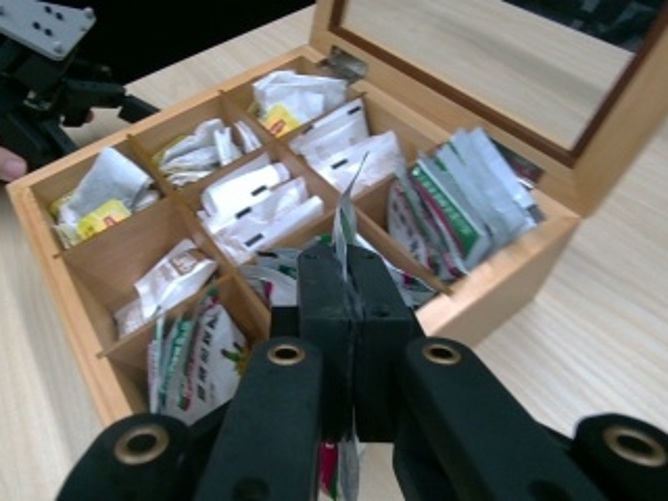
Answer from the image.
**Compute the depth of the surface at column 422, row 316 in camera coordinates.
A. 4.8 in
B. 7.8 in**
B

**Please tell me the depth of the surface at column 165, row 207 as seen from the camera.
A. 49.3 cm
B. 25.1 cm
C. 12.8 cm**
B

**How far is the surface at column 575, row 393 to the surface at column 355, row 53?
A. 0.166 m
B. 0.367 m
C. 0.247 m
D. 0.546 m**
C

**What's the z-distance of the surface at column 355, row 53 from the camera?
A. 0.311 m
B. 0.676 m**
A

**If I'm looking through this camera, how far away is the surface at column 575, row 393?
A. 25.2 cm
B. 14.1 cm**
A

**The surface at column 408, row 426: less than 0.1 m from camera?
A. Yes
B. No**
A

